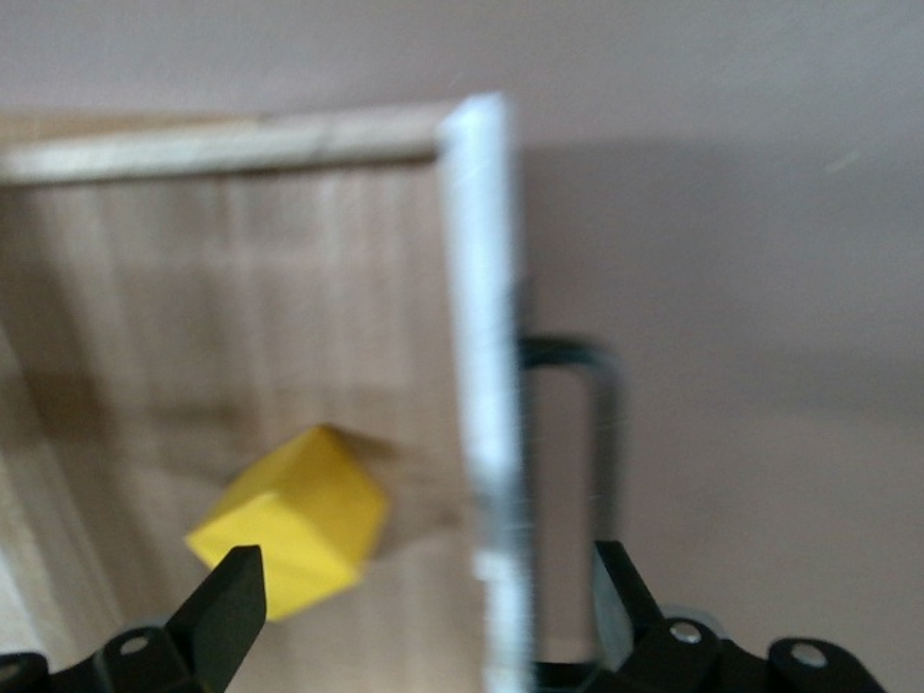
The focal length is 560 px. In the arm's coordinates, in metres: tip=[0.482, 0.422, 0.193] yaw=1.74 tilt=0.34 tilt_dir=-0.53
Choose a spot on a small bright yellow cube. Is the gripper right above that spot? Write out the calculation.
Small bright yellow cube: pixel (306, 504)
Where the gripper would land: (479, 424)
Offset right in the image ≈ -0.060 m
Offset up in the image ≈ -0.019 m
Image right, in the arm's axes = (cos(yaw), sin(yaw)) = (cos(1.74), sin(1.74)) = (-0.168, 0.986)
Image up, in the arm's axes = (-sin(yaw), cos(yaw)) = (-0.986, -0.168)
Move = offset right × image right + offset up × image up = -0.060 × (-0.168, 0.986) + (-0.019) × (-0.986, -0.168) = (0.029, -0.056) m
New position = tip + move = (0.482, 0.422) + (0.029, -0.056) = (0.511, 0.366) m
Length of the move = √(0.029² + (-0.056)²) = 0.063 m
Lined up (within 0.02 m)? 0.063 ≥ 0.02, so no
